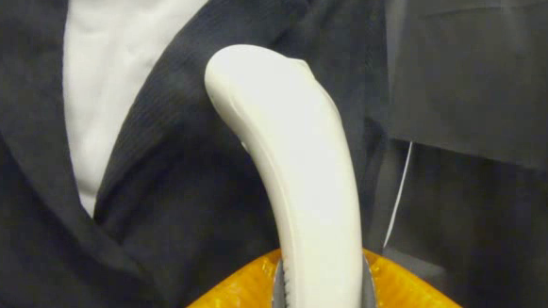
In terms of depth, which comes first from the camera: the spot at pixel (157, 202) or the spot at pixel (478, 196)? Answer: the spot at pixel (157, 202)
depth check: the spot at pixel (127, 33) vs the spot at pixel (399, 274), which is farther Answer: the spot at pixel (127, 33)
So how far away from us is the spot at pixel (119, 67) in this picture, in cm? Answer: 16.6 cm
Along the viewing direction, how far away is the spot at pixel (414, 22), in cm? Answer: 66.7 cm
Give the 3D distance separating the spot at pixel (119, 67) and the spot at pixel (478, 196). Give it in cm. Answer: 70.8 cm
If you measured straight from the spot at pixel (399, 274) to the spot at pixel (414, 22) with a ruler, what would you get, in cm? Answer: 78.7 cm
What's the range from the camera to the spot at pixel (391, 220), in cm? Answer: 86.1 cm
